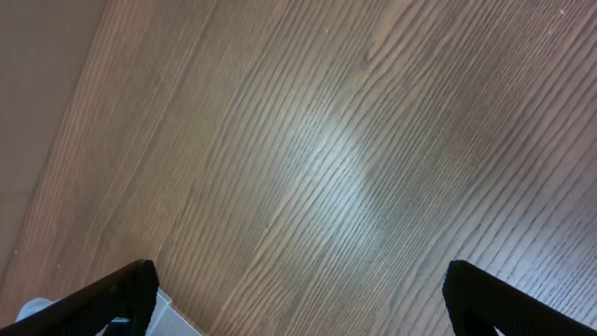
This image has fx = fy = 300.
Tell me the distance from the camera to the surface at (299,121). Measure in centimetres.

35.8 cm

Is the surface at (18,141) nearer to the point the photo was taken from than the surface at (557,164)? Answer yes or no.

no

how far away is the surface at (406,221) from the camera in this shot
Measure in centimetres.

32.9 cm

